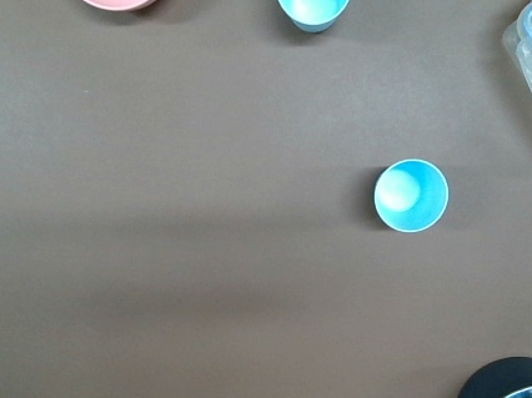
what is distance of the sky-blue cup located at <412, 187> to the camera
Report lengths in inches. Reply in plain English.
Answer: The distance from the camera to the sky-blue cup located at <412, 187> is 22.3 inches.
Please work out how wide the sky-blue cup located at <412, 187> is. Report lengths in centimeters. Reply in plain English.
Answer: Edge to edge, the sky-blue cup located at <412, 187> spans 8.5 centimeters.
